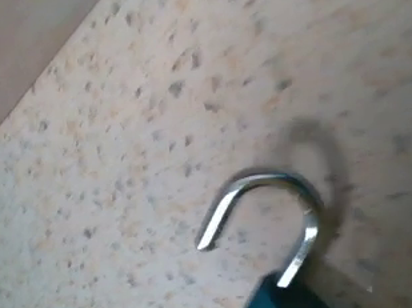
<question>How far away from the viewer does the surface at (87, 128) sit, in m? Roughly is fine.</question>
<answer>roughly 0.16 m</answer>
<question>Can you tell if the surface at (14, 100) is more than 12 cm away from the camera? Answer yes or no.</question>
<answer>yes</answer>
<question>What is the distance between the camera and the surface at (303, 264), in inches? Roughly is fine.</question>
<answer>roughly 4 in</answer>
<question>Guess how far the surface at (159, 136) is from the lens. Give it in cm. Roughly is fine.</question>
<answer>roughly 13 cm</answer>
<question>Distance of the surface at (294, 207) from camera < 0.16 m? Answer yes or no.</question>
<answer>yes</answer>
